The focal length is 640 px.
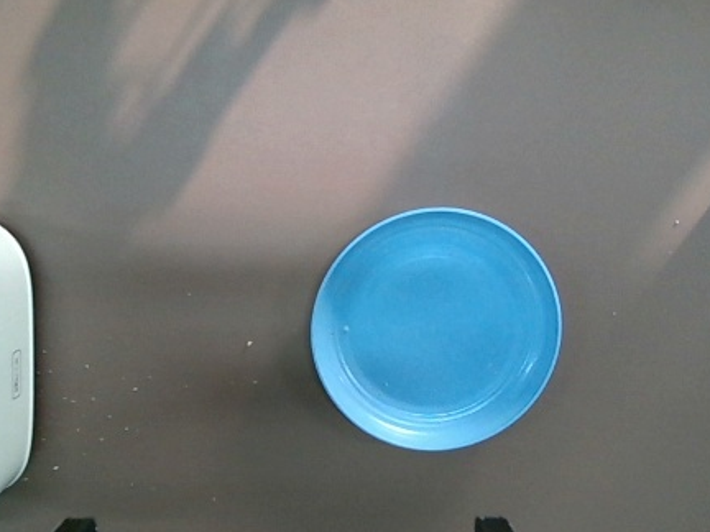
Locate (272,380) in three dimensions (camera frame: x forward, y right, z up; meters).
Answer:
(0.529, -0.070, -0.096)

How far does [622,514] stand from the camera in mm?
569

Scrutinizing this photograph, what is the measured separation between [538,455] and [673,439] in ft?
0.395

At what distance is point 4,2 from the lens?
470mm

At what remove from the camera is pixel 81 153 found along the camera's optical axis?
1.608 feet

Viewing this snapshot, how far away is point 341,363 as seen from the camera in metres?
0.521

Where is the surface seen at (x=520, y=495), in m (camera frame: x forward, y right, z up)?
(0.560, 0.145, -0.203)

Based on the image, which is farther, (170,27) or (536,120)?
(536,120)

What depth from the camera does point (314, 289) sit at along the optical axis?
520 mm

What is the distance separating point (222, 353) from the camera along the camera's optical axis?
0.522 metres

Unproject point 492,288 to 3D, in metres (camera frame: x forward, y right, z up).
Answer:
(0.522, 0.111, -0.018)

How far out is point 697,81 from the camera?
51.7cm

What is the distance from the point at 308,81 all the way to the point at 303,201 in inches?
3.62

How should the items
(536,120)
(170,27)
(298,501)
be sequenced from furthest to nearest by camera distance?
(298,501)
(536,120)
(170,27)

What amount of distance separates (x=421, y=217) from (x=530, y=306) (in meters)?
0.116

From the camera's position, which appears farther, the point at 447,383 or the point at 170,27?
the point at 447,383

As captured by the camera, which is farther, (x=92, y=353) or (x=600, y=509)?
(x=600, y=509)

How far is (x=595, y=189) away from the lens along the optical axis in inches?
20.63

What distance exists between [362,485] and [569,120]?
1.143 feet

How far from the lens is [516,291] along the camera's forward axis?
0.520 meters

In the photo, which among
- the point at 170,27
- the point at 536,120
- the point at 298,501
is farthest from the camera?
the point at 298,501

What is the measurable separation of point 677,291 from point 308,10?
378 millimetres

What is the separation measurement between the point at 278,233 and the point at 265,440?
177 mm
